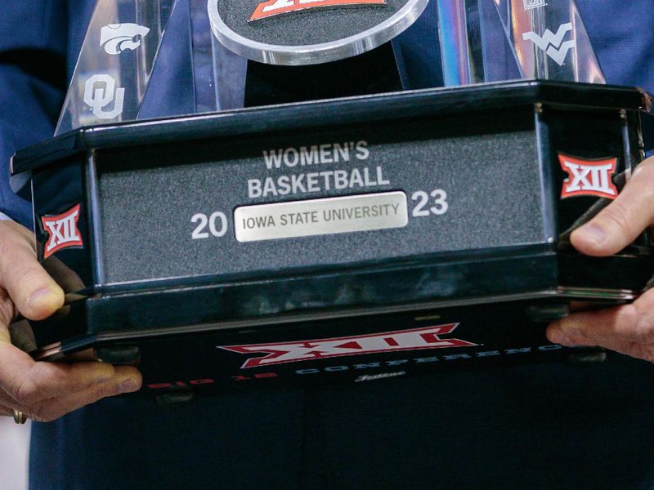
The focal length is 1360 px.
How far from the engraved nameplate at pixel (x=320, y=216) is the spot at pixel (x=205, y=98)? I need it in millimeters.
163mm
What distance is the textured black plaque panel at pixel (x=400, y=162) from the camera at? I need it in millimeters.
790mm
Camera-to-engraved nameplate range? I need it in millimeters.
789mm
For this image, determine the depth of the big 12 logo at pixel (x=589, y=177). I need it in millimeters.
788mm
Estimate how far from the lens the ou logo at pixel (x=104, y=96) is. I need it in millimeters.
906mm
